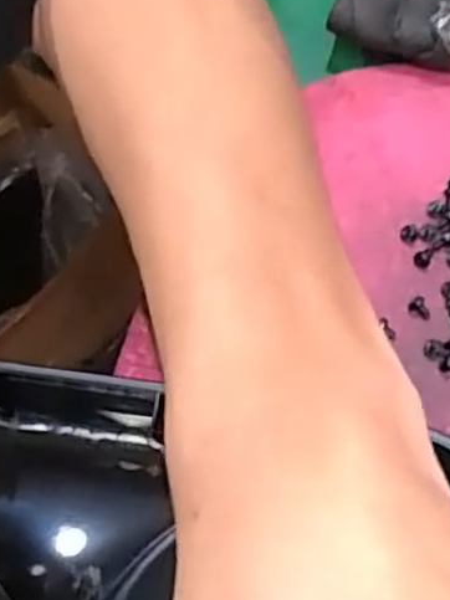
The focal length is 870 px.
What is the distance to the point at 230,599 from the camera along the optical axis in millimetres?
140

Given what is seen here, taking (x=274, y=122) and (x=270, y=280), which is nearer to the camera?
(x=270, y=280)

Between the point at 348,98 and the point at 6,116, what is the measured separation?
825 millimetres

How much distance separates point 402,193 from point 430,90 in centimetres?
3.9

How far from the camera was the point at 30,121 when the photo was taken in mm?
1012

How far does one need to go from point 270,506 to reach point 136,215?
79 mm

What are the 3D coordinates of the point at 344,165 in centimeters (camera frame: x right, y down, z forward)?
(3.7, -4.2, 26.9)

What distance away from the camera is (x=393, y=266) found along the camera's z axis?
25.5 centimetres

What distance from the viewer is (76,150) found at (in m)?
0.986

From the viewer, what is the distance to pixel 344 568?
0.135m

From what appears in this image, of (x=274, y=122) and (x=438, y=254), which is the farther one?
(x=438, y=254)

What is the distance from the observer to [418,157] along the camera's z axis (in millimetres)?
265

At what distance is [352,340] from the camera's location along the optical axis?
173mm

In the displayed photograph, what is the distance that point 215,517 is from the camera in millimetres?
149

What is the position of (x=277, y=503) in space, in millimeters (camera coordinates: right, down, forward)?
(9, 34, 144)

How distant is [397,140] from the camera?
269 mm

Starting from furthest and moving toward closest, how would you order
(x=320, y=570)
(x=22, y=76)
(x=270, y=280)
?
1. (x=22, y=76)
2. (x=270, y=280)
3. (x=320, y=570)

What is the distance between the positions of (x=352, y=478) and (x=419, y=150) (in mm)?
147

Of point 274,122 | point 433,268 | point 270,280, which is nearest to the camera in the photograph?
point 270,280

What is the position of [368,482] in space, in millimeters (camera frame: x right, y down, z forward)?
(25, 31, 148)

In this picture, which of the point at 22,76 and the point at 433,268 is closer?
the point at 433,268

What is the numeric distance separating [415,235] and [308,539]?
13.6cm
